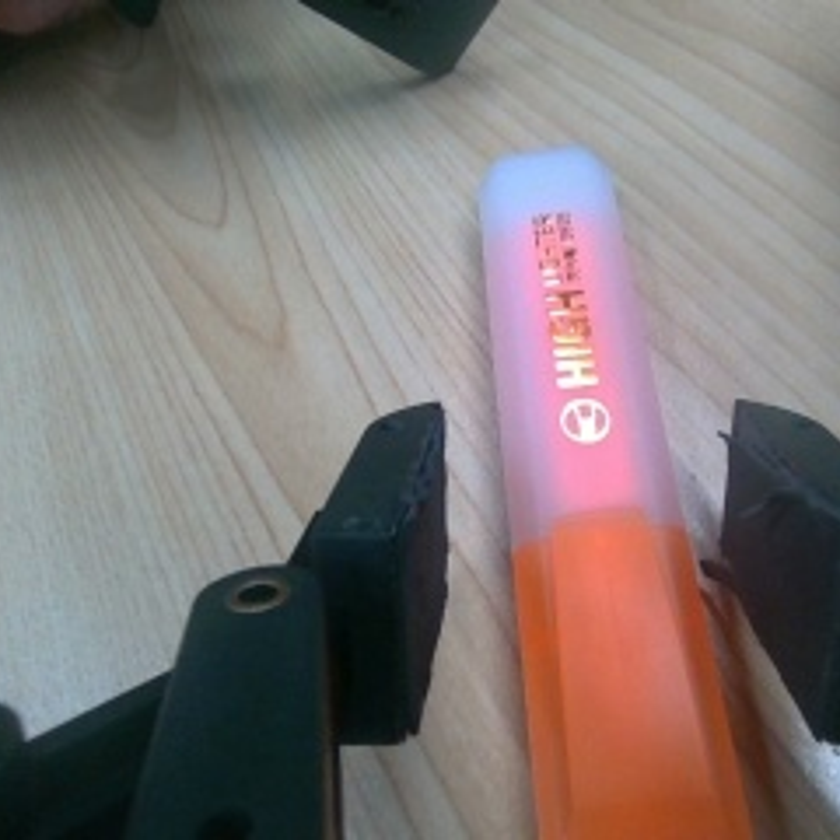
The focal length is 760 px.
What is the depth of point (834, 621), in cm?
7.1
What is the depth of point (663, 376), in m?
0.130
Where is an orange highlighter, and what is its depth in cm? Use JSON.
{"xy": [635, 775], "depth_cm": 8.3}
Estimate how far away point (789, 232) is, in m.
0.145
